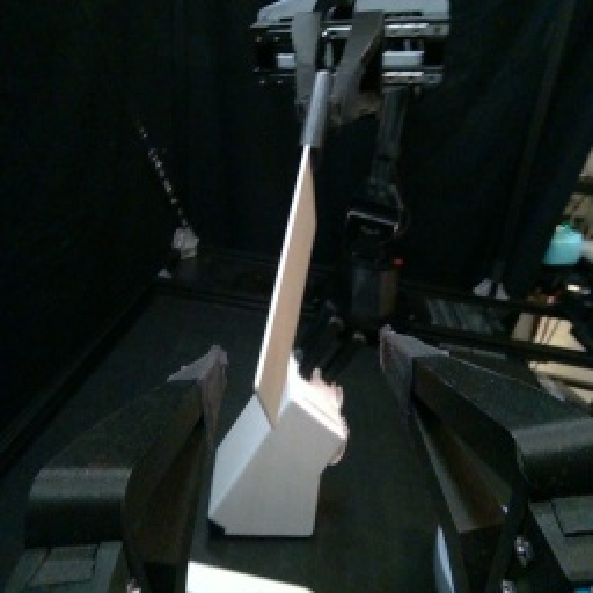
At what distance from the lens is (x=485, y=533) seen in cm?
10.1

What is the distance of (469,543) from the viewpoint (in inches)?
3.94

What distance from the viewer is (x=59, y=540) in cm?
6.8

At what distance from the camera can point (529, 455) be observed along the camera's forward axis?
0.237 ft

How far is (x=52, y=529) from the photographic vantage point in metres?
0.068

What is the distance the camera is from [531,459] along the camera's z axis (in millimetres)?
72

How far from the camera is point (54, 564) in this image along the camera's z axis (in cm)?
6.8

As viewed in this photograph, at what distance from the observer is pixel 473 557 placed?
0.099m
